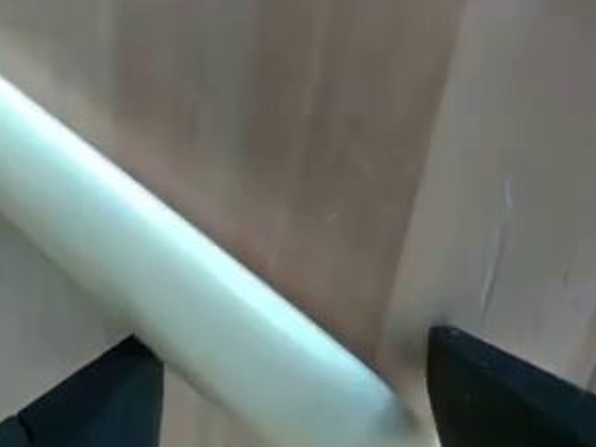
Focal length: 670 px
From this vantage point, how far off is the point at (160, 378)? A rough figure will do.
The depth is 10 centimetres.
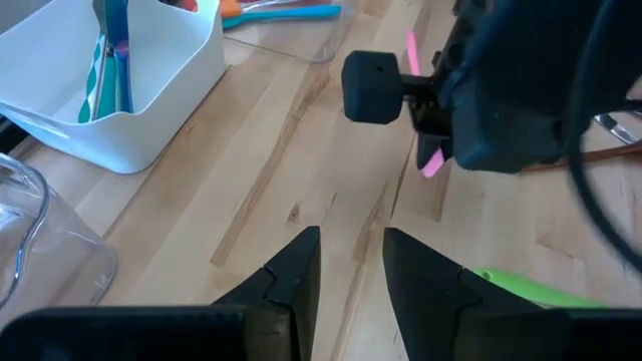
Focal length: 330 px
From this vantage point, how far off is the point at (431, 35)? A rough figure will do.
The depth is 44 centimetres.
